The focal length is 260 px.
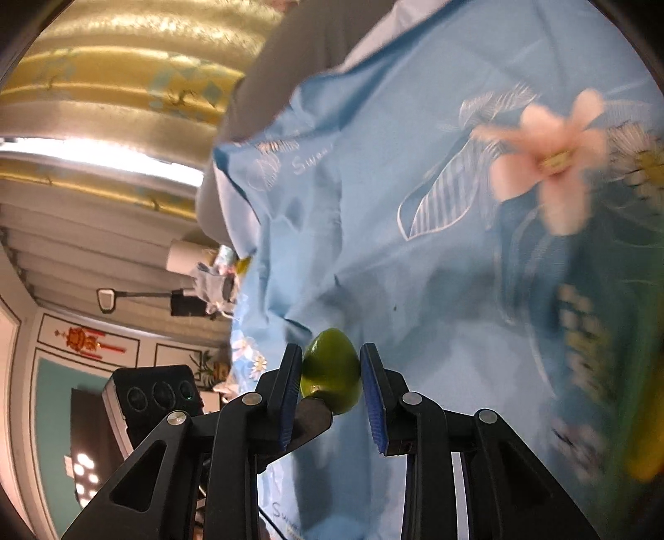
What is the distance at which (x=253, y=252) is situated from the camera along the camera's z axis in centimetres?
64.6

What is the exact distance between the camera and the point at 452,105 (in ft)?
0.578

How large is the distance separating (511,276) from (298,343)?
24.2cm

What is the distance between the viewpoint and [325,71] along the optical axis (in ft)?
0.950

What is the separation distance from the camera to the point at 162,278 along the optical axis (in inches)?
55.72

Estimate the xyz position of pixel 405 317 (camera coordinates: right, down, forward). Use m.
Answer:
(0.060, 0.026, 0.198)

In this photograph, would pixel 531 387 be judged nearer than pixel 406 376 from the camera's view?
Yes

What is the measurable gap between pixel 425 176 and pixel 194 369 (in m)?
2.530

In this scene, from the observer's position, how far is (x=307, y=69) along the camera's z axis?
29.8cm

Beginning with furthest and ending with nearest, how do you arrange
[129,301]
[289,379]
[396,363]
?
[129,301] > [396,363] > [289,379]

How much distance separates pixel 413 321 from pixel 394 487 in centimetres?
14.3

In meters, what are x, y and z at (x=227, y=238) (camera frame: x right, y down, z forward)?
(-0.283, -0.126, 0.651)

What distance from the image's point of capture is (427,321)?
0.586 ft

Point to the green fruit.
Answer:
[330, 371]

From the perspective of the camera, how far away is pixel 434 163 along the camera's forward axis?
0.187 meters

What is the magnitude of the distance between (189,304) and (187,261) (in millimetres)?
325

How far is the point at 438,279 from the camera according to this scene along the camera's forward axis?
173 millimetres

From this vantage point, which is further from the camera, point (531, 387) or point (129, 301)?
point (129, 301)
